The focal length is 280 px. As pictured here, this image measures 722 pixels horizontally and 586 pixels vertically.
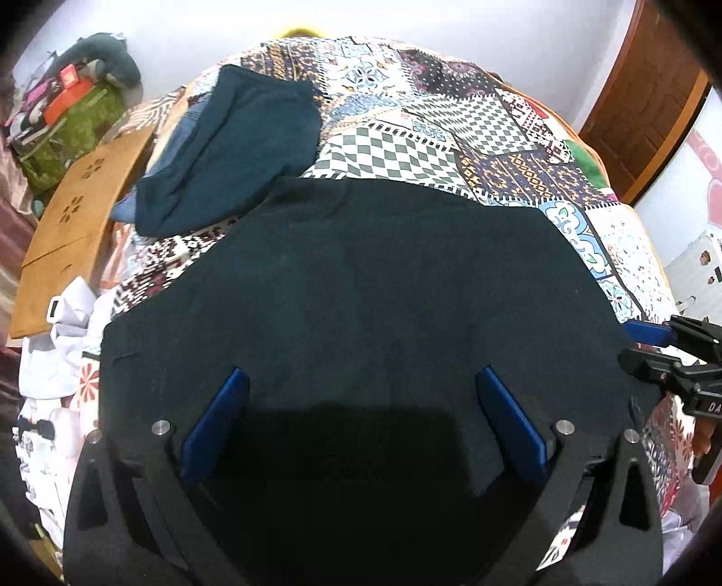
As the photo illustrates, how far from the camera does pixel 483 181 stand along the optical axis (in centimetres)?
30.8

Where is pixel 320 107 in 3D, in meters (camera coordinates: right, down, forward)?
(-0.079, -0.344, 0.437)

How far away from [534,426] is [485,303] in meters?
0.090

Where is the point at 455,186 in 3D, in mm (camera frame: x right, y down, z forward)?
(93, -104, 254)

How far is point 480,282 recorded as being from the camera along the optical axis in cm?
15.4

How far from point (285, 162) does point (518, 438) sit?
300 mm

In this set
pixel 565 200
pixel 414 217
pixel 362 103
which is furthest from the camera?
pixel 362 103

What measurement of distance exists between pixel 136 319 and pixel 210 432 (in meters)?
0.168

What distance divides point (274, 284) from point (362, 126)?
0.221m

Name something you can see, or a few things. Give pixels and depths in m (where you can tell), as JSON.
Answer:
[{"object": "folded teal garment", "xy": [235, 144], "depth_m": 0.313}, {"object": "green bag", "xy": [77, 131]}, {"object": "wooden board", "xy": [77, 226]}, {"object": "dark navy pants", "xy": [370, 289], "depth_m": 0.150}, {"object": "patchwork bedspread", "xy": [442, 126], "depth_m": 0.339}]

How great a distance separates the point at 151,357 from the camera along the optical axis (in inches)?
5.85

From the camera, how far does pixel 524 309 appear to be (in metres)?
0.143

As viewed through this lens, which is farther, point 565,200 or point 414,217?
point 565,200

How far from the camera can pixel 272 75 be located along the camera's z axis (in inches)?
17.21

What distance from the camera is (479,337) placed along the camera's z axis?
5.27 inches

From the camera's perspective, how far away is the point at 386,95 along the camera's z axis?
44.6 cm

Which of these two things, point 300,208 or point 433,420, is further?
point 300,208

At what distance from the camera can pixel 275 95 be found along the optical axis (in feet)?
1.169
